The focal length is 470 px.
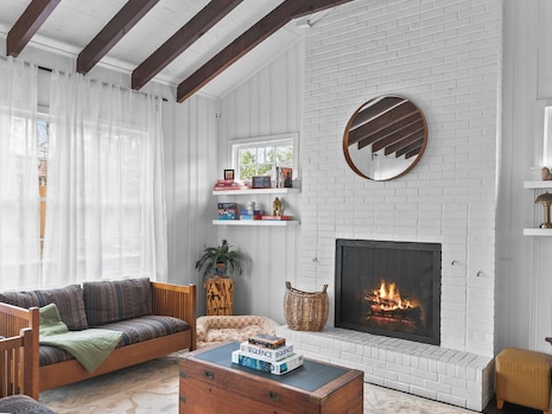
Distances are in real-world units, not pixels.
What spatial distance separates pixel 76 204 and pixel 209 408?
7.91ft

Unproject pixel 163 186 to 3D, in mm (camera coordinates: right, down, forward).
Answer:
(-1237, -220, 5071)

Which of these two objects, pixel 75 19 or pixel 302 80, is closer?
pixel 75 19

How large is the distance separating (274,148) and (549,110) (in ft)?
8.88

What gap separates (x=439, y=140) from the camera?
4.00 m

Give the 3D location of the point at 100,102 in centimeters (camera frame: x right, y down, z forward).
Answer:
(-171, -102, 450)

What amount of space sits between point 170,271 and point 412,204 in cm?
276

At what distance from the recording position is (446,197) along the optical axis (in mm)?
3940

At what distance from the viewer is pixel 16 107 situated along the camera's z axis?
3.85m

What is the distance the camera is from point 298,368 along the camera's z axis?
2818 mm

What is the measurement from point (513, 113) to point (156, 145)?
340cm

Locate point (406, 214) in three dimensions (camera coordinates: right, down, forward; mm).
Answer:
(1135, 64, 4141)

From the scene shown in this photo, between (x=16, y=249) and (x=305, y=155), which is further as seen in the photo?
(x=305, y=155)

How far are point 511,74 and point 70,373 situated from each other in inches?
161

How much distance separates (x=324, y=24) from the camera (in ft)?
15.3

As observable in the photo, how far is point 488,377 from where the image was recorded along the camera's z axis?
3.53m

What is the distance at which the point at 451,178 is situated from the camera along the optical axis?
3.92m

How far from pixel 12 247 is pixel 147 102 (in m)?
2.03

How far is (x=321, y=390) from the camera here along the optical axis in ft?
8.07

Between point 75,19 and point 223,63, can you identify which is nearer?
point 75,19

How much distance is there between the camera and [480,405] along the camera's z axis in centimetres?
337
